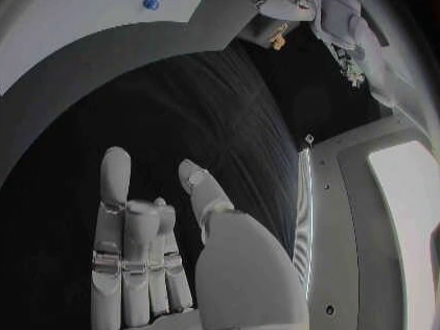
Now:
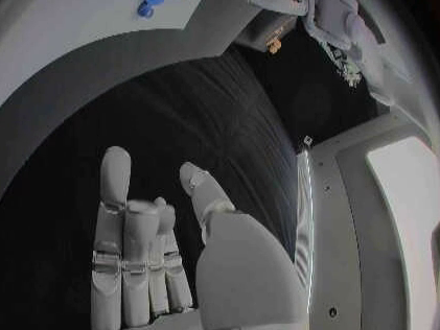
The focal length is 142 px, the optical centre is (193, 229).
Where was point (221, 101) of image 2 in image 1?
[223, 96]
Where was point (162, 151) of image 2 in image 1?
[164, 144]
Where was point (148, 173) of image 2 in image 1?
[150, 165]
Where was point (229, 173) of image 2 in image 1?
[230, 168]
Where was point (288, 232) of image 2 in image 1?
[288, 230]
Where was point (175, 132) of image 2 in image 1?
[176, 124]
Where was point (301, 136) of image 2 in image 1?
[303, 134]
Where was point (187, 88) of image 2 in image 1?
[190, 81]
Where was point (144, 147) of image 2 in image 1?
[146, 139]
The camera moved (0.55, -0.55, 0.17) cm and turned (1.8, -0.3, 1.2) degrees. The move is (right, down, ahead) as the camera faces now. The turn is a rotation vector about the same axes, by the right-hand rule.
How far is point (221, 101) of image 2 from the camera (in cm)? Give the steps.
Same point in image 1: (223, 96)
Lens distortion: too large to triangulate
Depth by eye ≈ 101.4 cm
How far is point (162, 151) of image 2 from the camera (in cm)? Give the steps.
Same point in image 1: (164, 144)
Lens distortion: too large to triangulate
Depth by eye ≈ 64.8 cm
